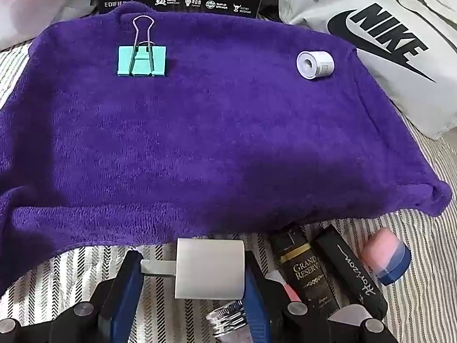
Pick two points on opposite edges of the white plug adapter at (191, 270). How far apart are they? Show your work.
Actual span ≈ 2.5 cm
Edges: (191, 299), (193, 238)
Span in the image = √((193 - 191)² + (299 - 238)²) = 61 px
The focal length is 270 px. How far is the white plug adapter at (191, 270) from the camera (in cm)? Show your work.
Distance = focal length × actual span / span in the image = 270 × 2.5 / 61 = 11.1 cm
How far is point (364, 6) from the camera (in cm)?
20.4
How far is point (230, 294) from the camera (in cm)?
10.0
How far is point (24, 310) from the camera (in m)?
0.127
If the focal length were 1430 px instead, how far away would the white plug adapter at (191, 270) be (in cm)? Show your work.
Distance = focal length × actual span / span in the image = 1430 × 2.5 / 61 = 58.6 cm
